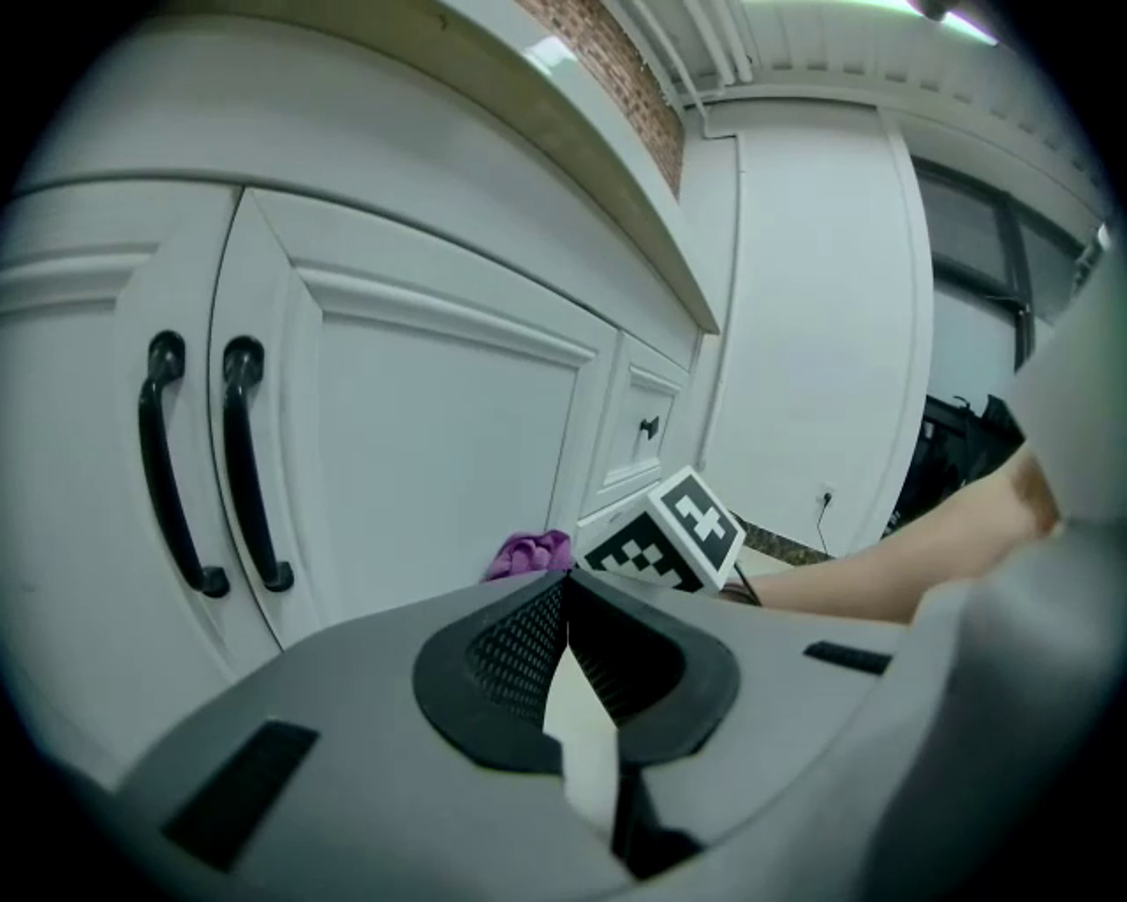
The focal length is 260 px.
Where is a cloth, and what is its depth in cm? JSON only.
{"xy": [529, 555], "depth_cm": 22.5}
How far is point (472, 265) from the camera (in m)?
0.13
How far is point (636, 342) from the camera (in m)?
0.28
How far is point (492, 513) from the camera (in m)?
0.20
